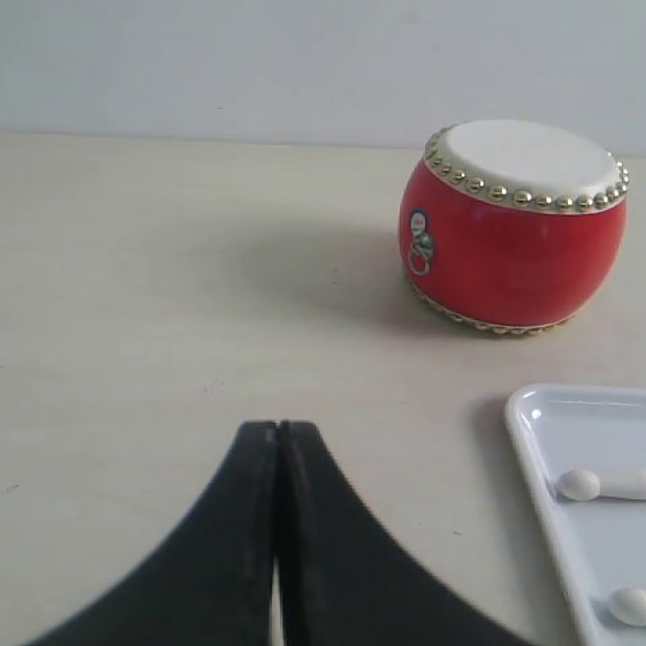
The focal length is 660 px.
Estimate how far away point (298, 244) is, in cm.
52.3
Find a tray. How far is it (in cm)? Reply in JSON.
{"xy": [610, 545], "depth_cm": 31.1}
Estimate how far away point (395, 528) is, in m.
0.314
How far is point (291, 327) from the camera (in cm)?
43.4
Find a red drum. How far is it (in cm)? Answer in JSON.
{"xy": [514, 214], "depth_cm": 38.2}
